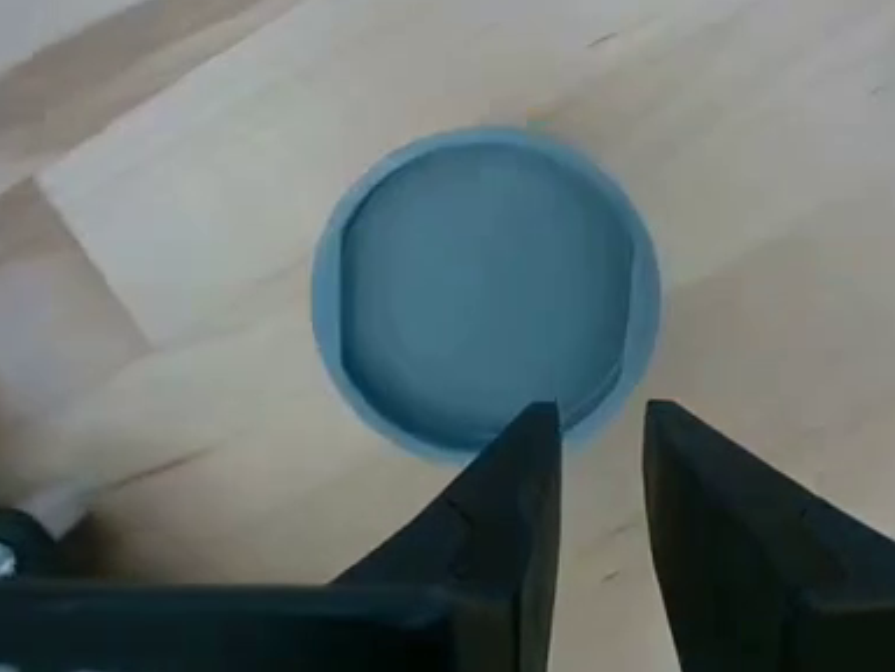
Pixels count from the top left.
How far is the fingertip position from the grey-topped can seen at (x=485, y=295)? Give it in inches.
That's about 1.8 in.
